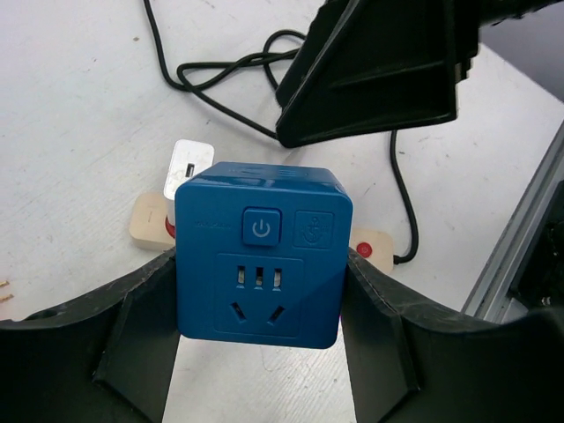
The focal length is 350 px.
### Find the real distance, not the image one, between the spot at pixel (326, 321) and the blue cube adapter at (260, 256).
3.3 centimeters

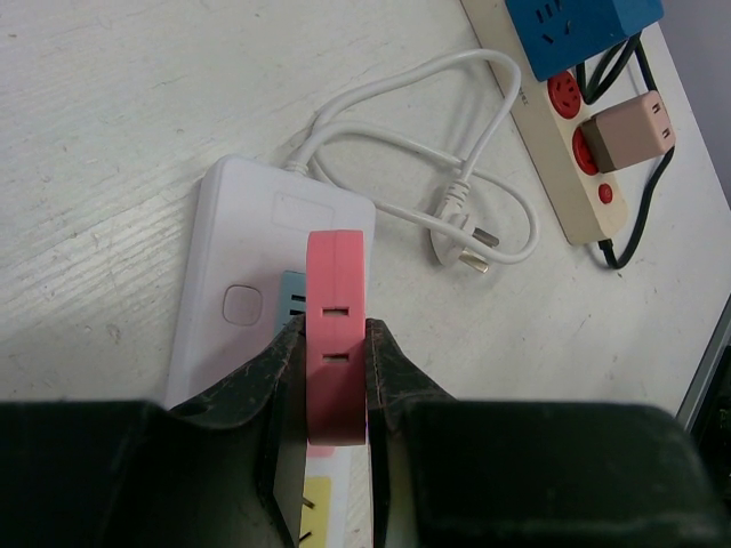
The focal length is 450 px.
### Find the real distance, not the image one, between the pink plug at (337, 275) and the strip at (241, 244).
6.7 centimeters

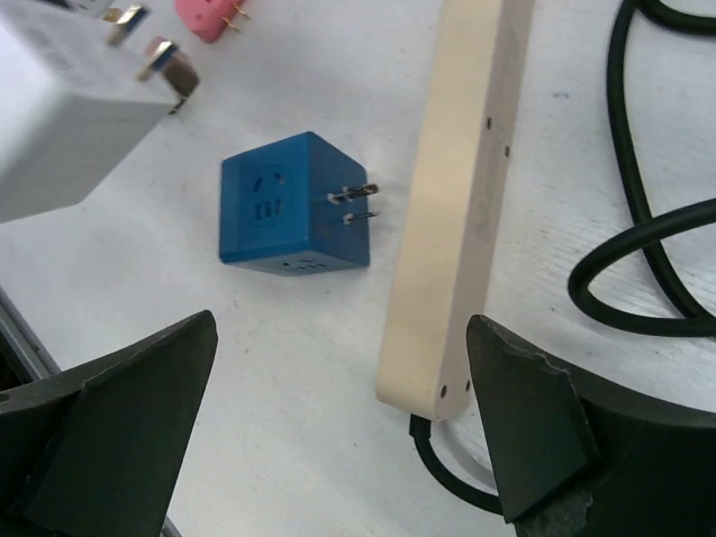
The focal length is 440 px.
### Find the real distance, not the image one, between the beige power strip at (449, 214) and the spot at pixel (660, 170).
9.3 centimeters

